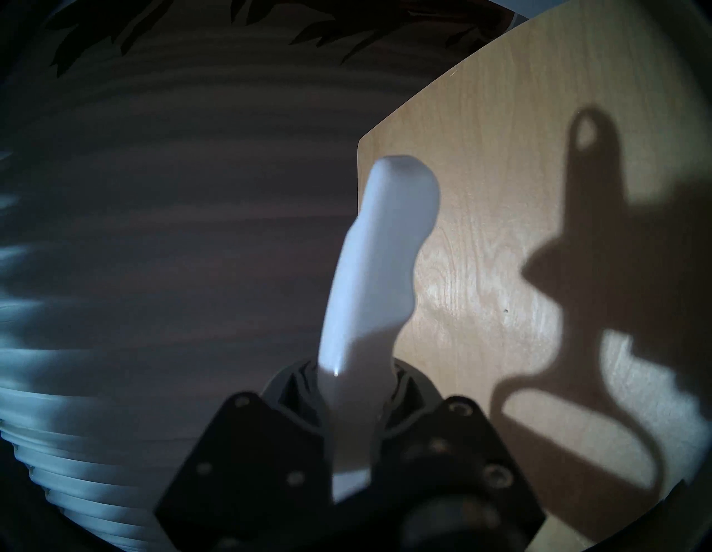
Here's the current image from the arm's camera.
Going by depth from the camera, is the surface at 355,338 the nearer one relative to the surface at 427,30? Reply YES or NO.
YES
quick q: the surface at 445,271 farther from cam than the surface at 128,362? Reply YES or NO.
NO
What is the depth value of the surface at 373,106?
92 cm
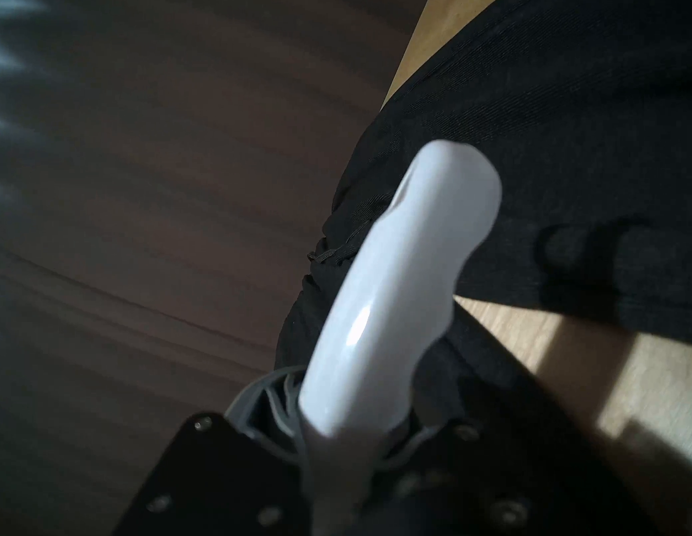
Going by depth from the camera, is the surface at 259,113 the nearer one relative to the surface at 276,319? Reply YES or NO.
YES
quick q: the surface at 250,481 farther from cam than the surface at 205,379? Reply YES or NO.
NO
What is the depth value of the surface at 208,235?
110 cm
